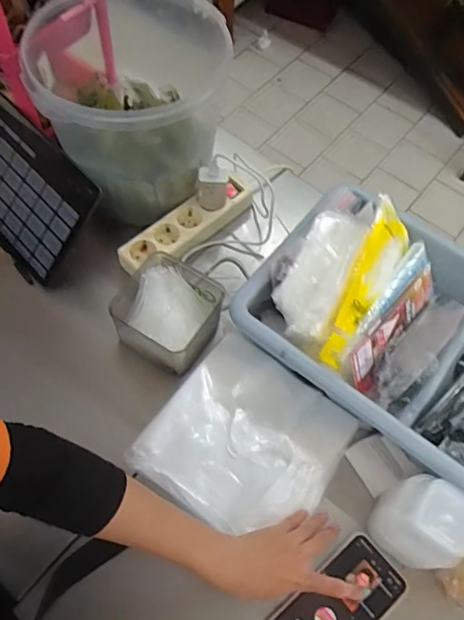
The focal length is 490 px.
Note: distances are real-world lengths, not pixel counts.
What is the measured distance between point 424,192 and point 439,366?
1.504 m

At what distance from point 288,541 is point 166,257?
0.381 metres

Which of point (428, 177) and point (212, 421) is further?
point (428, 177)

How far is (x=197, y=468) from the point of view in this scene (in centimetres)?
57.8

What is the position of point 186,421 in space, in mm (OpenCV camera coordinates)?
(-55, 136, 588)

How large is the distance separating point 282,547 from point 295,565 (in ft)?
0.070

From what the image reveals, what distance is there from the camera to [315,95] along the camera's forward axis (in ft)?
7.145

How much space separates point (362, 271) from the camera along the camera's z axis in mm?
586

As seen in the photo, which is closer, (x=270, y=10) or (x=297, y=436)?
(x=297, y=436)

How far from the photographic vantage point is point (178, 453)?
1.892 ft

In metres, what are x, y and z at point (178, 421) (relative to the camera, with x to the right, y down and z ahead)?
(-0.065, 0.135, 0.586)

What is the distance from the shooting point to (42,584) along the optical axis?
0.515 meters

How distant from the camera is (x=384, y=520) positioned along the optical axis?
53.6 cm

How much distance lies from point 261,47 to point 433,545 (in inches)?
86.58

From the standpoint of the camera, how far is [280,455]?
0.598 metres

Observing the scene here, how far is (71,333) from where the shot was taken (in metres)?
0.689

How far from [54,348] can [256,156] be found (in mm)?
457

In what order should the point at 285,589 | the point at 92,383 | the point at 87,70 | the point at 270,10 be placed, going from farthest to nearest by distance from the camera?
the point at 270,10 → the point at 87,70 → the point at 92,383 → the point at 285,589

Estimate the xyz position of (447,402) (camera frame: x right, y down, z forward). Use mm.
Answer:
(270, 117, 625)

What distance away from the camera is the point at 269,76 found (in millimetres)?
2190

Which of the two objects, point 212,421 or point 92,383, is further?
point 92,383

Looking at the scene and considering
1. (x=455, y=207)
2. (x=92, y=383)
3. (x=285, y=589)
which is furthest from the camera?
(x=455, y=207)

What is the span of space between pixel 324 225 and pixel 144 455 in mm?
353
